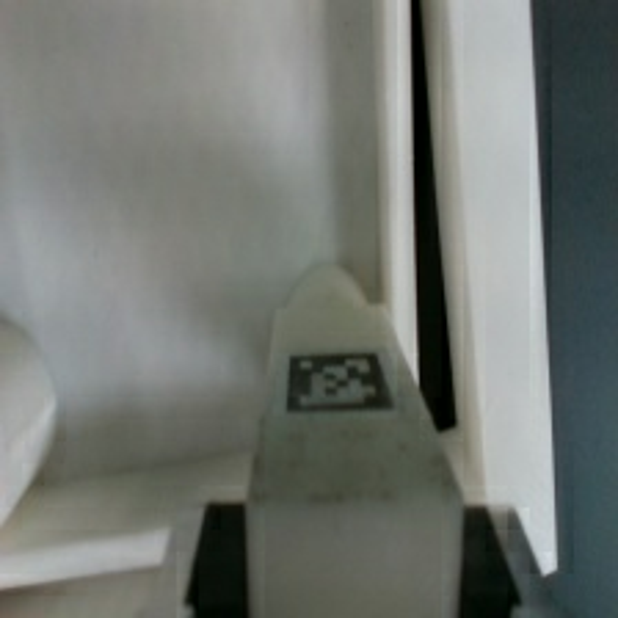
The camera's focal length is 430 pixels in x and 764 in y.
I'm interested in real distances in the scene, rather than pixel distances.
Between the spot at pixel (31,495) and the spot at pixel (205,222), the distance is 0.07 meters.
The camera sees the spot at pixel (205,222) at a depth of 0.15 meters.
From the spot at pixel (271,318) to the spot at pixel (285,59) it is 0.05 meters.
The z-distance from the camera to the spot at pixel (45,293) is 0.15 meters.
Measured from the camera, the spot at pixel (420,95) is 0.14 meters away.
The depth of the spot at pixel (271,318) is 0.15 meters.
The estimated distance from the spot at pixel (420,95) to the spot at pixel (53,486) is 0.14 meters.
